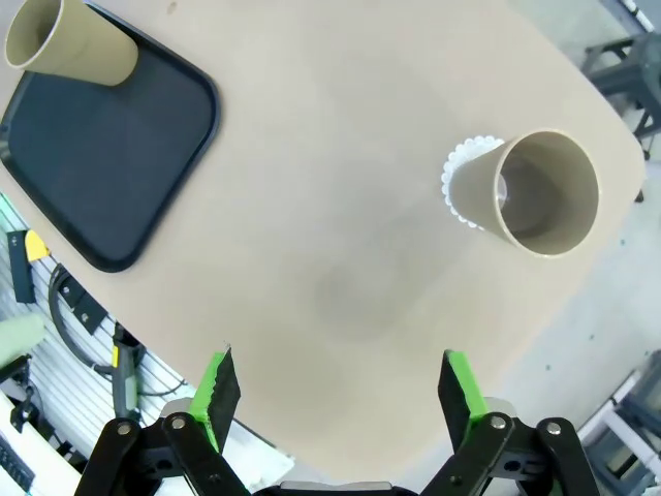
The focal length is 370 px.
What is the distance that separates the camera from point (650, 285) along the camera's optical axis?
4.054ft

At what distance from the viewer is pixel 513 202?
0.357m

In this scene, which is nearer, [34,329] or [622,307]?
[34,329]

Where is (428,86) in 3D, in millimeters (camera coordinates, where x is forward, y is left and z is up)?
(351, -98, 181)

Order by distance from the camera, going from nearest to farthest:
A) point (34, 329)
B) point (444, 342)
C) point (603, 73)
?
point (444, 342) < point (34, 329) < point (603, 73)

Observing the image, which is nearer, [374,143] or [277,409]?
[374,143]

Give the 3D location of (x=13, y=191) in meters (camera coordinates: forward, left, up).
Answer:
(0.398, 0.468, 0.101)

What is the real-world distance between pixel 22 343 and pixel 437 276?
730mm

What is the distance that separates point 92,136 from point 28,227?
14.24 inches

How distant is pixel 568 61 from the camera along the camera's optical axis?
0.332m

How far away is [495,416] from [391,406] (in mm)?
352

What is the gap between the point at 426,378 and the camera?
1.345 feet

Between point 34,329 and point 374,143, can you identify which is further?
point 34,329

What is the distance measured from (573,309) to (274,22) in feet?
4.765

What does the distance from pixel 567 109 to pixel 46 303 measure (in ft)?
2.981

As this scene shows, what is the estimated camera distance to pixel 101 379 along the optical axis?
602 mm

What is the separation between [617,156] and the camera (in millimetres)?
348

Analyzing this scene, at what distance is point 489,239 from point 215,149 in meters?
0.307

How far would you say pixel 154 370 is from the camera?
59.5 cm

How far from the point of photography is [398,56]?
0.346 m

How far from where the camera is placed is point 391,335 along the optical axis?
40.2cm

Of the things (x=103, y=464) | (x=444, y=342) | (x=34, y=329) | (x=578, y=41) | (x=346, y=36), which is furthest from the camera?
(x=578, y=41)

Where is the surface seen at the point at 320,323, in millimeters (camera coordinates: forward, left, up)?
(404, 14, -68)
